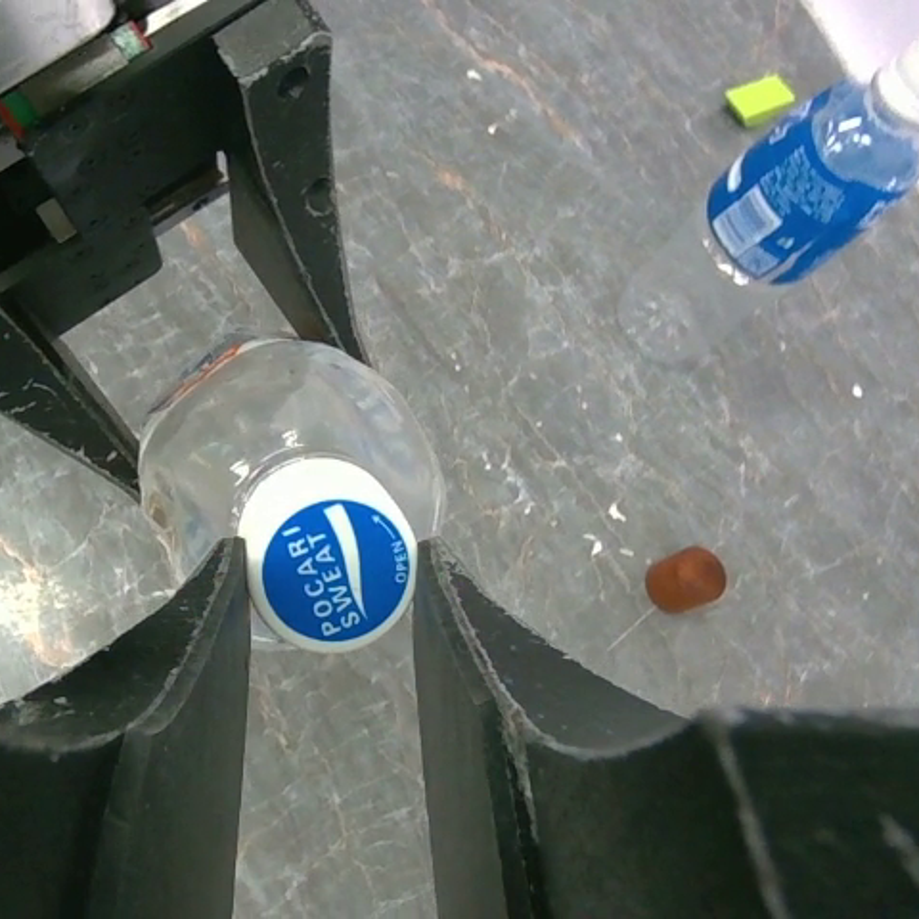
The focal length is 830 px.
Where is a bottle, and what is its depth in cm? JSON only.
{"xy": [805, 190], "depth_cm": 35.8}
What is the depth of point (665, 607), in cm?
43.0
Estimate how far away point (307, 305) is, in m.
0.215
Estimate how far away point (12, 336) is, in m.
0.168
